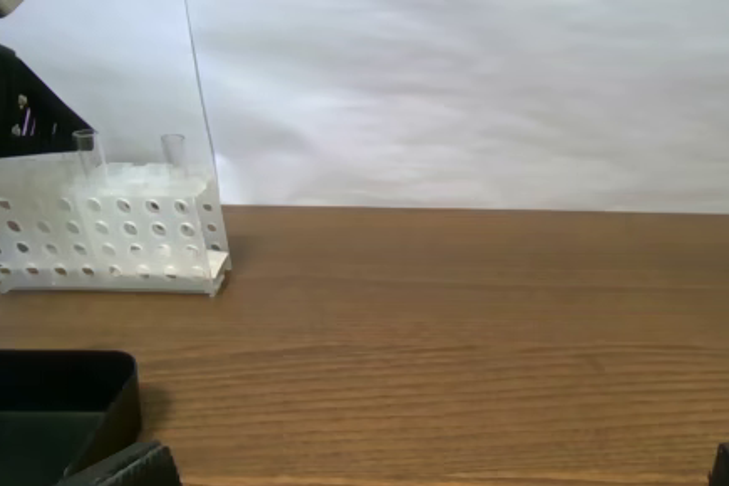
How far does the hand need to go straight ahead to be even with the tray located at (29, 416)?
18.3 centimetres

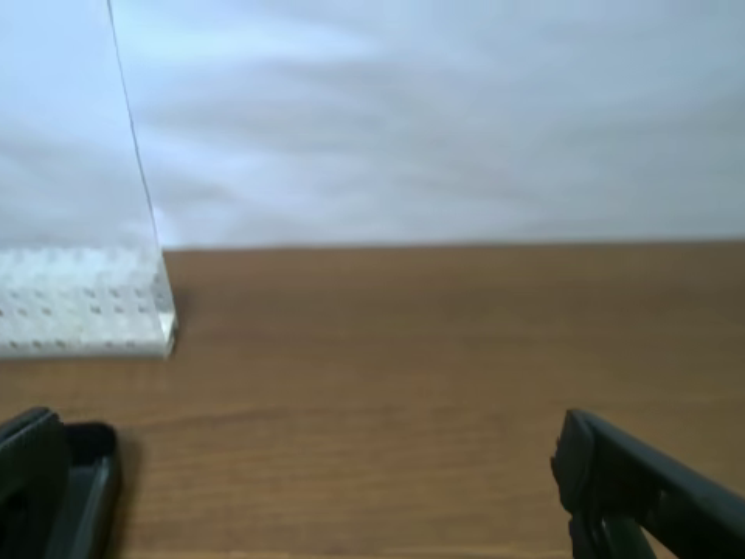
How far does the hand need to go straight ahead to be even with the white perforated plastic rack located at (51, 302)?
31.1 centimetres

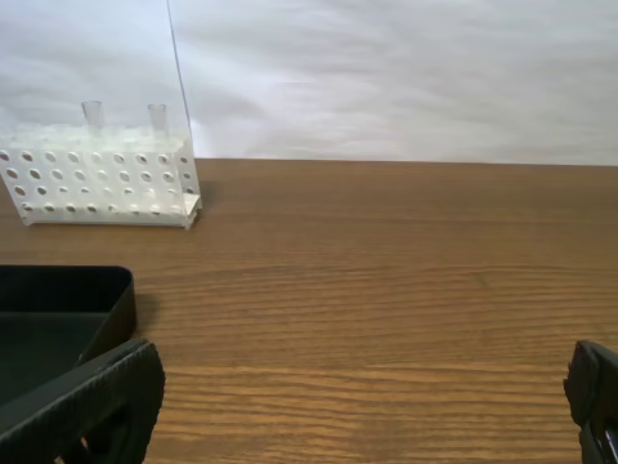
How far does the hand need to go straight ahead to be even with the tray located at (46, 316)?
18.8 centimetres

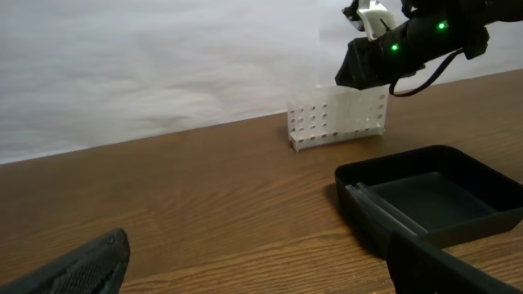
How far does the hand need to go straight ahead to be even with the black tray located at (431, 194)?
23.1 centimetres

